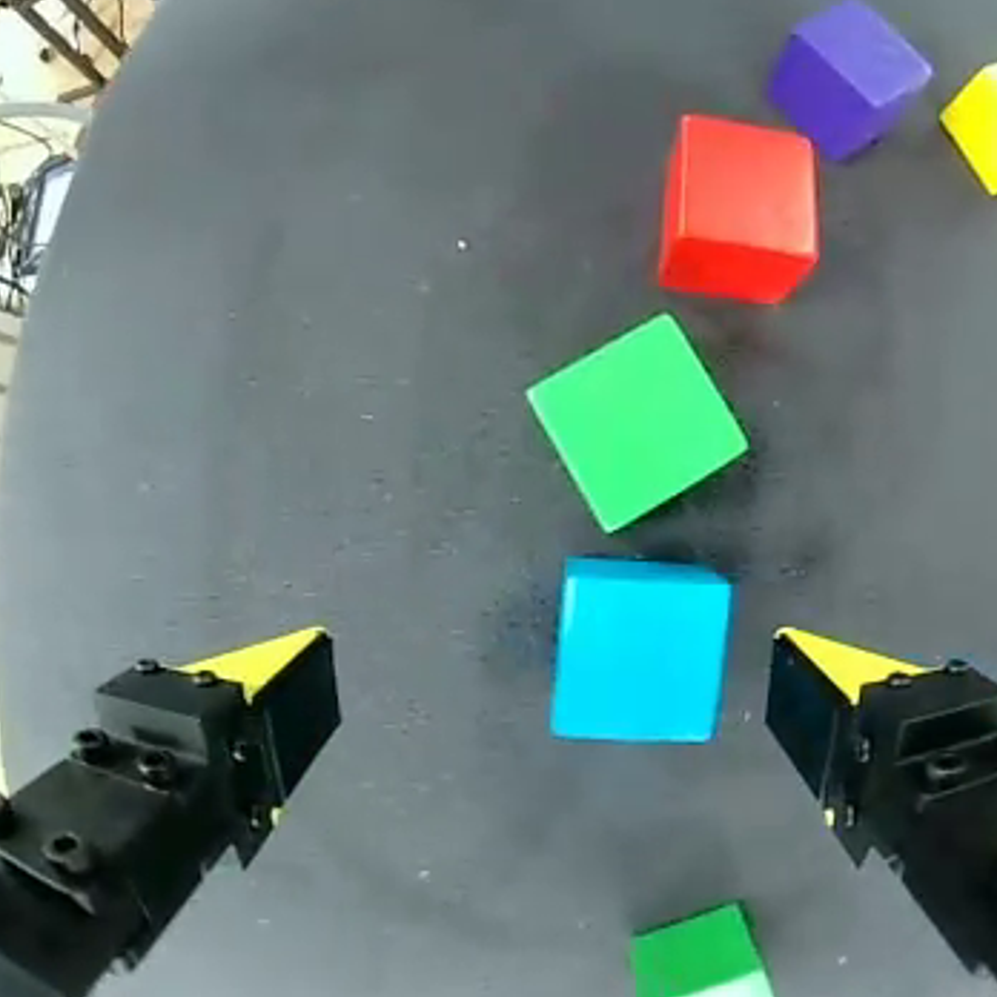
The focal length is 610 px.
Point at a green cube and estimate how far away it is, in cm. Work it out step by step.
Pixel: (634, 416)
Edges: (566, 462), (711, 380)
Size in the image = √((711 - 566)² + (462 - 380)²) = 167 px
Physical size ≈ 2.9 cm
Distance from the camera = focal length · physical size / size in the image = 610 · 2.9 / 167 = 10.6 cm
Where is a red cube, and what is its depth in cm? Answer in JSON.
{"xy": [743, 181], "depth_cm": 11.1}
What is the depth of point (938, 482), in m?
0.13
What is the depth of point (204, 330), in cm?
14.0
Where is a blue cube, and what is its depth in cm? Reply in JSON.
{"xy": [643, 634], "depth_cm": 9.9}
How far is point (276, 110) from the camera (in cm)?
14.9
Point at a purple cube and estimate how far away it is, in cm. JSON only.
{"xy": [846, 75], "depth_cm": 11.5}
